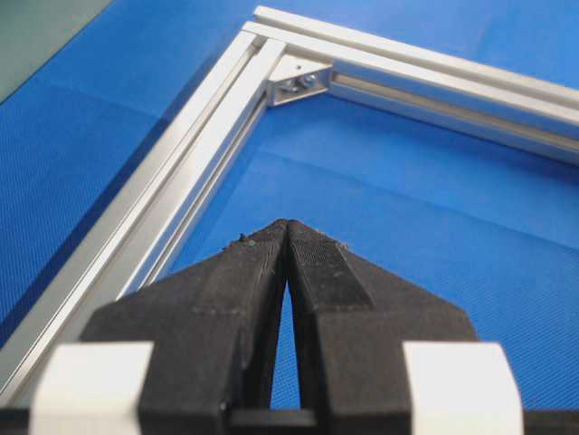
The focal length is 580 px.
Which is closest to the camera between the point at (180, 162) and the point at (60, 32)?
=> the point at (180, 162)
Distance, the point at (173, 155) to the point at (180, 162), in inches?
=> 0.2 in
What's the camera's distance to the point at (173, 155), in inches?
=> 10.4 in
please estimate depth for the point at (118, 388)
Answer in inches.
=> 2.5 in
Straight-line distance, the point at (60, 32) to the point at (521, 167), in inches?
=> 11.2 in
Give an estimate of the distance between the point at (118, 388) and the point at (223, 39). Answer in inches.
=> 13.0 in
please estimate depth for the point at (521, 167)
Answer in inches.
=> 12.3 in
